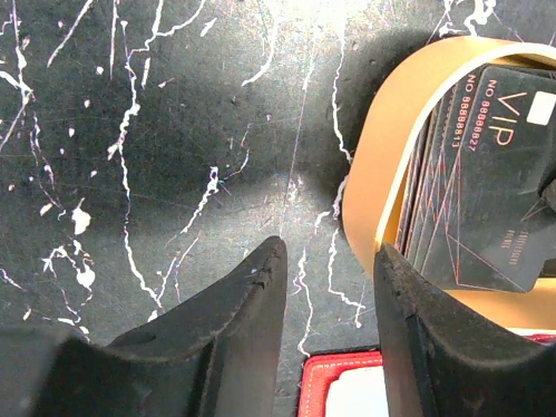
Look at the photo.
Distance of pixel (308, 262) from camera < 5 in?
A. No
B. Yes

A.

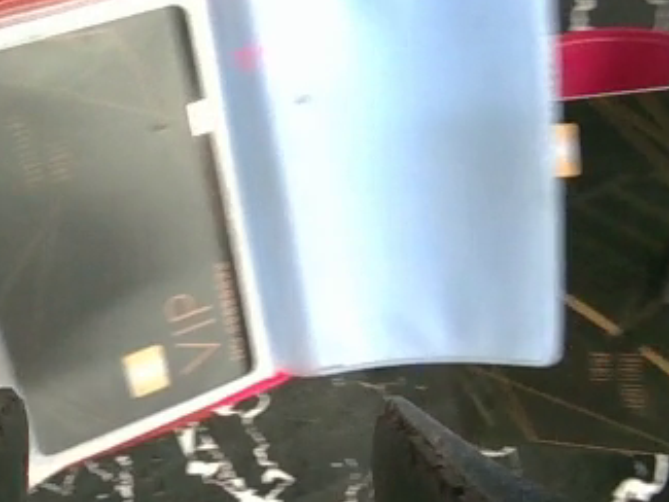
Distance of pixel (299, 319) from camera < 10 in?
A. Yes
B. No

A.

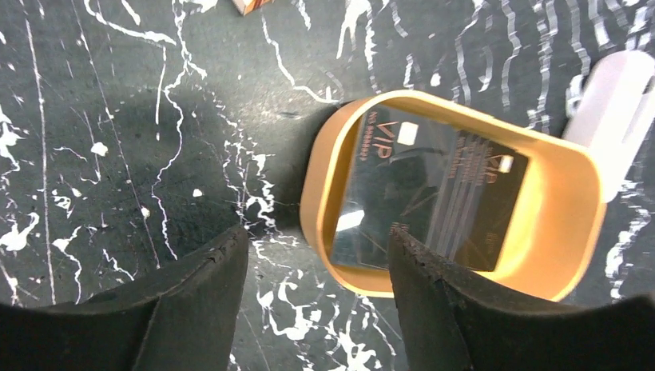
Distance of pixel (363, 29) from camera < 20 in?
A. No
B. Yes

B.

